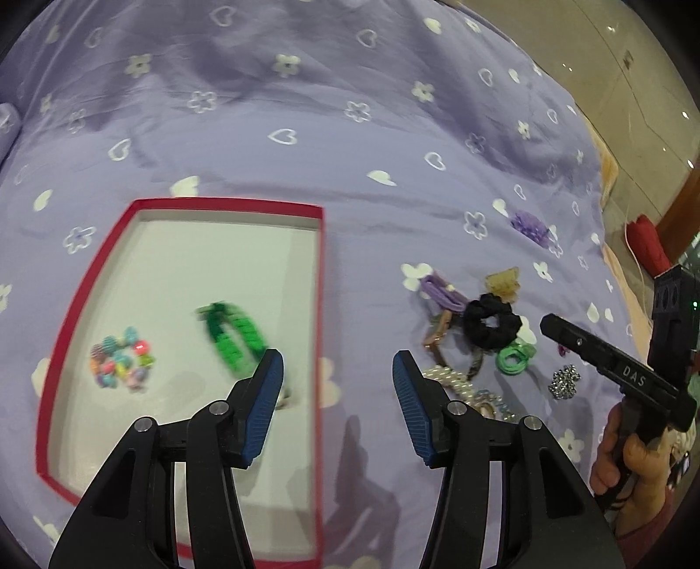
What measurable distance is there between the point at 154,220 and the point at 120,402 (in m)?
0.19

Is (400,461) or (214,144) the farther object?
(214,144)

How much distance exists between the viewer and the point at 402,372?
0.10 metres

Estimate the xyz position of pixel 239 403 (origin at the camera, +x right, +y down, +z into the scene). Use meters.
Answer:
(-0.032, 0.038, 0.079)

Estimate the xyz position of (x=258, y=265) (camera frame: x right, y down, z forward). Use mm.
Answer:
(-70, -20, 233)

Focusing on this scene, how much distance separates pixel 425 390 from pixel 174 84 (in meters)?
0.47

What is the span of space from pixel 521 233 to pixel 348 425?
14.75 inches

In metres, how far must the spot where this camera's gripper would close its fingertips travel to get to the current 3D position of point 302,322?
0.08

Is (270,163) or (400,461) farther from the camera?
(270,163)

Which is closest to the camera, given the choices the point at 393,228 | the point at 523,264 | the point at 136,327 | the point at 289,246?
the point at 136,327

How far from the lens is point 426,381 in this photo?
3.61 inches

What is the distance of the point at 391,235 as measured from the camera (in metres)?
0.28

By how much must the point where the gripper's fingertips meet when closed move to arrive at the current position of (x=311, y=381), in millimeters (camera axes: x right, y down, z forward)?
(-18, 30, 51)

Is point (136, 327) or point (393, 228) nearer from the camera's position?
point (136, 327)

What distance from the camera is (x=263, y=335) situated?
19.7cm

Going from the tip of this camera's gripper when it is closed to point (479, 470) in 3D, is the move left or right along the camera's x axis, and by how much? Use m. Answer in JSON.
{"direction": "right", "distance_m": 0.036}

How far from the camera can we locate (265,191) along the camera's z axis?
0.924 feet

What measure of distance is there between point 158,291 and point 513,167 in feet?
2.14

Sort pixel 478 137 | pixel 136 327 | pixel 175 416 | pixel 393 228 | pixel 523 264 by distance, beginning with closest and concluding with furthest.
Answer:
pixel 175 416 → pixel 136 327 → pixel 393 228 → pixel 523 264 → pixel 478 137

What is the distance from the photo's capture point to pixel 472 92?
365mm

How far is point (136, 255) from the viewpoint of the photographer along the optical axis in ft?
0.69

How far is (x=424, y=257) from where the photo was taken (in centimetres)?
27.7

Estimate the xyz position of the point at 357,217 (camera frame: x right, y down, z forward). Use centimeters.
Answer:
(2.1, -7.6, 28.5)

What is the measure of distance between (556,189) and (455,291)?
0.56m

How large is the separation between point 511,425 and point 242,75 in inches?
18.53

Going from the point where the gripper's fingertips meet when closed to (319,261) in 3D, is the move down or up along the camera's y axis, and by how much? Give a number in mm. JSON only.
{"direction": "up", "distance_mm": 58}

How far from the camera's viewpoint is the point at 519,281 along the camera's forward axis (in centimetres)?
29.7
